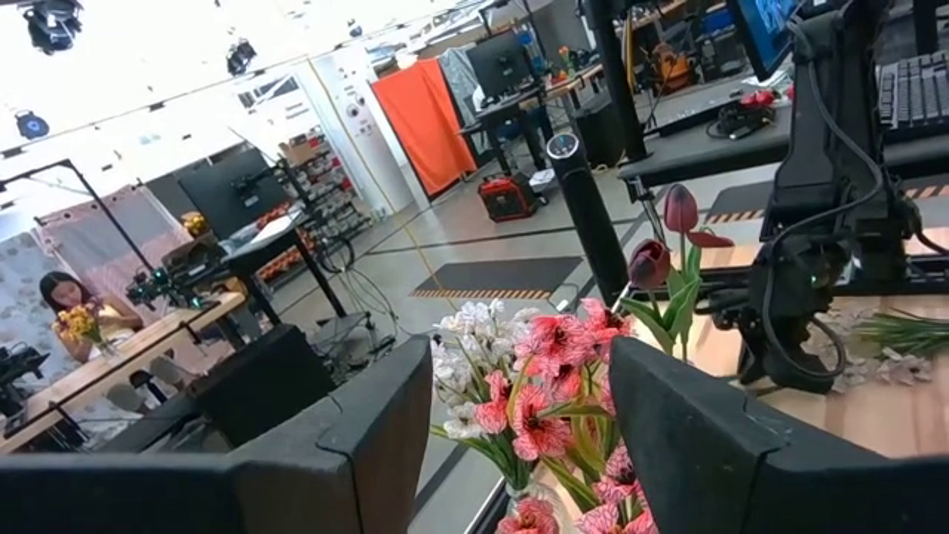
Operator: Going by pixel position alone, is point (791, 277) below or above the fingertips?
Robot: Point (791, 277) appears above the fingertips in the photo.
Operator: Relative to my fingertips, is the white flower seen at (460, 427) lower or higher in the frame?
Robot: The white flower seen at (460, 427) is lower in the frame.
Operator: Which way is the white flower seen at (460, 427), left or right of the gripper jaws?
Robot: Left, as far as I can tell.
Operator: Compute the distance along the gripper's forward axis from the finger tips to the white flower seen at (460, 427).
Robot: 22.9 cm.
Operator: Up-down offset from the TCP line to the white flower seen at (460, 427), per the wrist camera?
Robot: That's 19.9 cm down, gripper frame.
